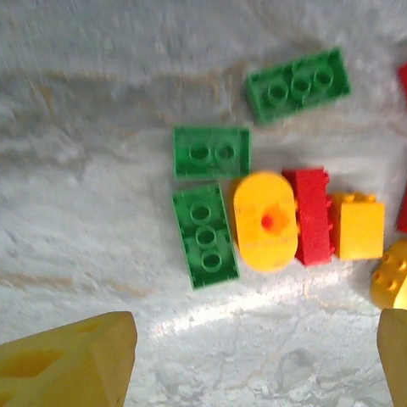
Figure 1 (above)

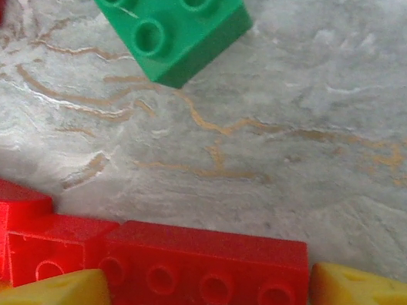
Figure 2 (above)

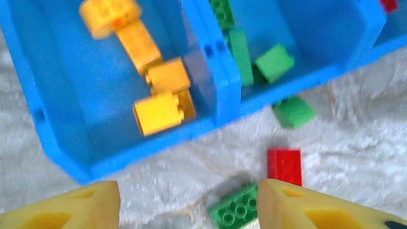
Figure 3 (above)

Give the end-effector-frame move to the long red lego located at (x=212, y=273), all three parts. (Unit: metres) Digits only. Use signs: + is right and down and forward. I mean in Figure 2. 0.00, -0.01, -0.01
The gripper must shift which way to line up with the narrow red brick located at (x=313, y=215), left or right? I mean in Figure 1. right
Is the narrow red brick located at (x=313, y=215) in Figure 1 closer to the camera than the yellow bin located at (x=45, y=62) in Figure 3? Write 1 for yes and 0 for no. 1
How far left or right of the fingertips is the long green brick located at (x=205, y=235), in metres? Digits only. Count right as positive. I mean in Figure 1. -0.03
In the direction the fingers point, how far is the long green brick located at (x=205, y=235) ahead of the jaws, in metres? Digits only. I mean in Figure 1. 0.12
